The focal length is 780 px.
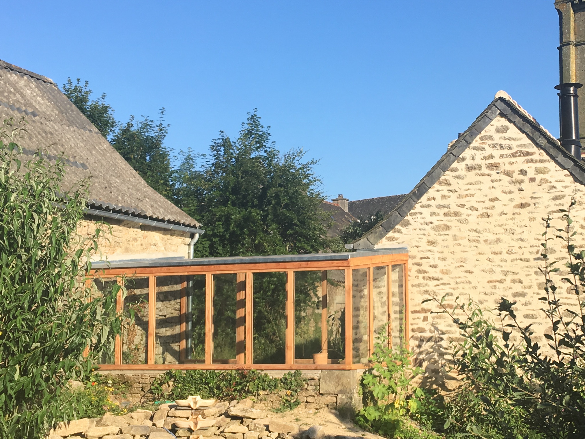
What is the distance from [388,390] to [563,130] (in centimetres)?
913

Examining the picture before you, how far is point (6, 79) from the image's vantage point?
15403 mm

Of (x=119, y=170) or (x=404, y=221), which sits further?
(x=119, y=170)

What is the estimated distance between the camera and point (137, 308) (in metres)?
13.5

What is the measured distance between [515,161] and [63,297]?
6469mm

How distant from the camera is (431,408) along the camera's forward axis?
35.5 ft

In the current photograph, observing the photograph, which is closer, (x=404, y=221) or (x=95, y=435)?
(x=95, y=435)

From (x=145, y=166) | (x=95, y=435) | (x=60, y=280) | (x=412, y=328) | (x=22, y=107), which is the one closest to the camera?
(x=60, y=280)

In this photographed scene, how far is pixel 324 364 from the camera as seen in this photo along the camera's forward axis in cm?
1057

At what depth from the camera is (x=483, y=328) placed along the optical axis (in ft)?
11.5

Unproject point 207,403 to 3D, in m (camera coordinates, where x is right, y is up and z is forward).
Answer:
(-1.07, -2.37, 10.23)

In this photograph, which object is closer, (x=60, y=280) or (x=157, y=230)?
(x=60, y=280)

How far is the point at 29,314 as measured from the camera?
25.5 ft

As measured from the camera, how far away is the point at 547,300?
3128 mm

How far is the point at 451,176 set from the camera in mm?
11527

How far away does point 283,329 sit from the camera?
15694mm

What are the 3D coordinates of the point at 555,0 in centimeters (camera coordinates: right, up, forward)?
(1378, 1150, 3968)

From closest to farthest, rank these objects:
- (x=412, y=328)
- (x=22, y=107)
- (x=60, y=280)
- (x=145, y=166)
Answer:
(x=60, y=280) < (x=412, y=328) < (x=22, y=107) < (x=145, y=166)

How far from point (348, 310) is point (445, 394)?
2.02m

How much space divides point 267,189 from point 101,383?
31.5 feet

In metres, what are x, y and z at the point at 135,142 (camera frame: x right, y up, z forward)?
(-5.24, 2.61, 27.05)

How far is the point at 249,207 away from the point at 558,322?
17.1 metres

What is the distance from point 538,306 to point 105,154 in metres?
9.44
